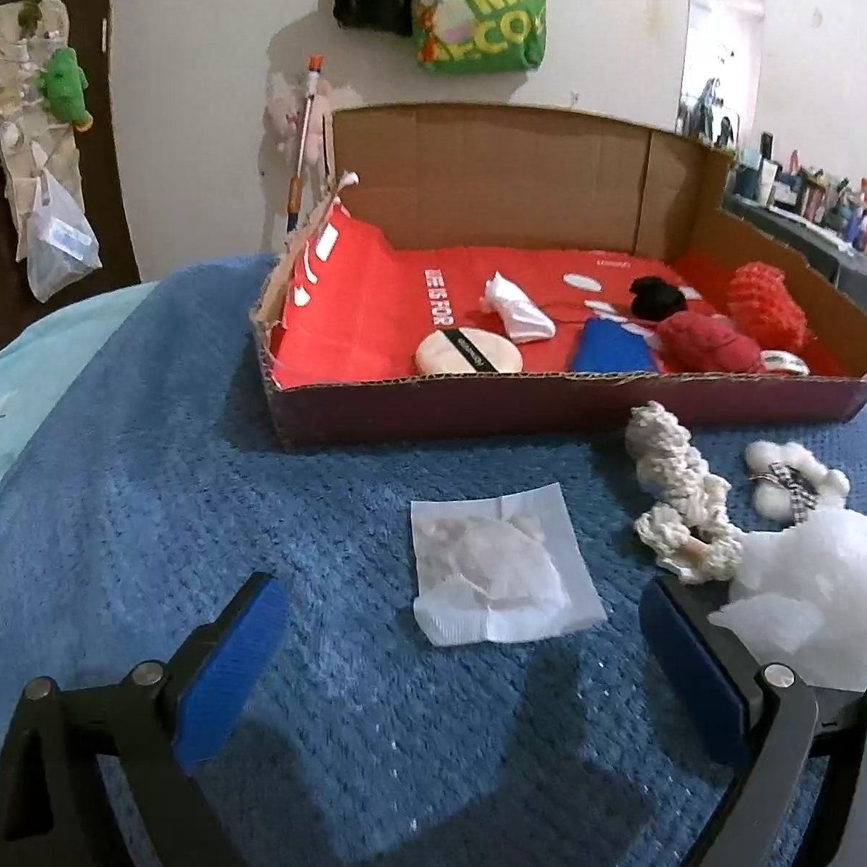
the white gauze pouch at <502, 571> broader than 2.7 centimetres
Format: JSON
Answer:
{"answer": true}
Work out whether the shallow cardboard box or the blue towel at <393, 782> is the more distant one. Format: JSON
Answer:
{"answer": "shallow cardboard box"}
